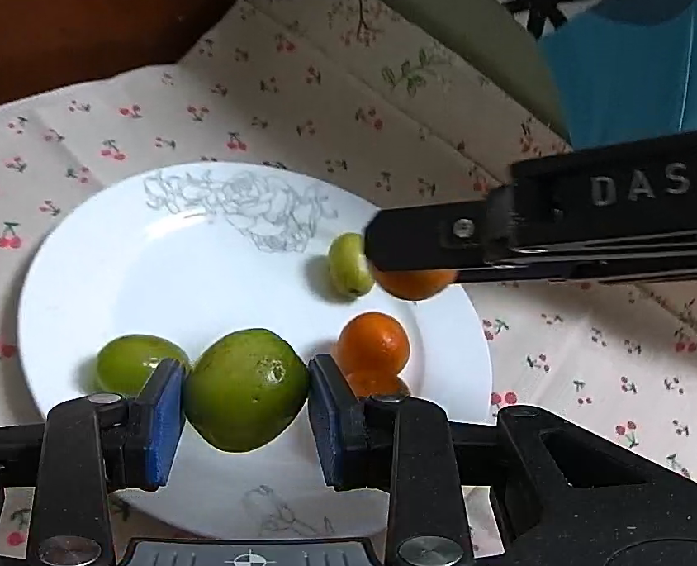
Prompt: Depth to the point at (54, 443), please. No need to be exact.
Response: The camera is 8 centimeters from the point at (54, 443).

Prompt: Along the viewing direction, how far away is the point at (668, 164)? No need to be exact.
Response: Roughly 11 centimeters.

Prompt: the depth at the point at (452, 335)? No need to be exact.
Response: 28 centimeters or so.

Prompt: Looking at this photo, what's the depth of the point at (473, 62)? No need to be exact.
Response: The camera is 33 centimeters from the point at (473, 62).

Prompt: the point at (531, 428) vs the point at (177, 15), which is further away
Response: The point at (177, 15) is further.

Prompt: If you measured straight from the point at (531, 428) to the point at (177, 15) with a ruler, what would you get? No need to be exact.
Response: 38 centimeters or so.

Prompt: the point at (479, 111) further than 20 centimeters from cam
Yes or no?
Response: yes

